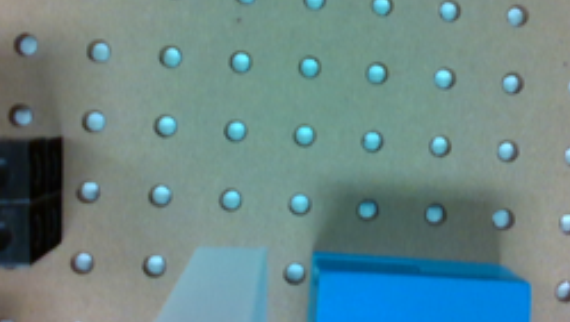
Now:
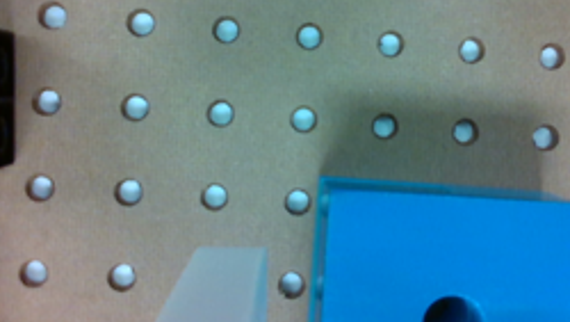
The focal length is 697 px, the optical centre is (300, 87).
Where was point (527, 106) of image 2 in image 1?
[487, 192]
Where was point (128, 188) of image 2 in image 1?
[154, 262]
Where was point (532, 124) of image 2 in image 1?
[491, 207]
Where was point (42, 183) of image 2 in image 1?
[84, 259]
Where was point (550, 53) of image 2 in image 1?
[507, 147]
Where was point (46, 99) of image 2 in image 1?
[87, 188]
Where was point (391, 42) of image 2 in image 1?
[373, 139]
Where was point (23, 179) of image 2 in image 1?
[69, 255]
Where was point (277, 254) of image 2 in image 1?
[277, 318]
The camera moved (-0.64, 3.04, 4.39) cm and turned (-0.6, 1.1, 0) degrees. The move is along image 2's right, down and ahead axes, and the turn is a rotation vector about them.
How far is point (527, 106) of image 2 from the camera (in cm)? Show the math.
Same point in image 1: (487, 192)
Lens distortion: small
With the camera's turn undone = (487, 192) rotated by (0.6, -1.1, 0) degrees = (472, 184)
Parallax in y = 184 - 106 = 78 px
Pixels from centre = 184 - 87 = 97 px
Depth = (focal length * move down - pixels from centre * move ahead) / parallax = (697 * 3.04 - 97 * 4.39) / 78 = (2118.88 - 425.83) / 78 = 1693.05 / 78 = 21.7 cm
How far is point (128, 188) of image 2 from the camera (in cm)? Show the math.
Same point in image 1: (154, 262)
Lens distortion: small
With the camera's turn undone = (154, 262) rotated by (0.6, -1.1, 0) degrees = (140, 255)
Parallax in y = 255 - 188 = 67 px
Pixels from centre = 255 - 87 = 168 px
Depth = (focal length * move down - pixels from centre * move ahead) / parallax = (697 * 3.04 - 168 * 4.39) / 67 = (2118.88 - 737.52) / 67 = 1381.36 / 67 = 20.6 cm
